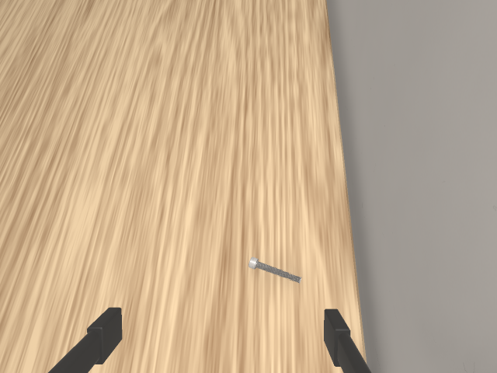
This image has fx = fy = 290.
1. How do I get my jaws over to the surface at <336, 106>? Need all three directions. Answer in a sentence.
The surface at <336, 106> is 106 mm to the right, 148 mm up and 174 mm forward.
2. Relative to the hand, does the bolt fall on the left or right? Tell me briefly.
Confirmed: right.
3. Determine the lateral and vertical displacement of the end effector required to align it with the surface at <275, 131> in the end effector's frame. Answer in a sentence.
Correction is 39 mm to the right and 120 mm up.
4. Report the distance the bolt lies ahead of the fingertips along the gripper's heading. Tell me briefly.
About 92 mm, forward only.
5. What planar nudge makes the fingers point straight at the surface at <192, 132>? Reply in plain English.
51 mm to the left and 121 mm up, then it's aligned.
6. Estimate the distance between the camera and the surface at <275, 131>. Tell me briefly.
Roughly 312 mm.
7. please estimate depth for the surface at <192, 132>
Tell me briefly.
Depth: 326 mm.
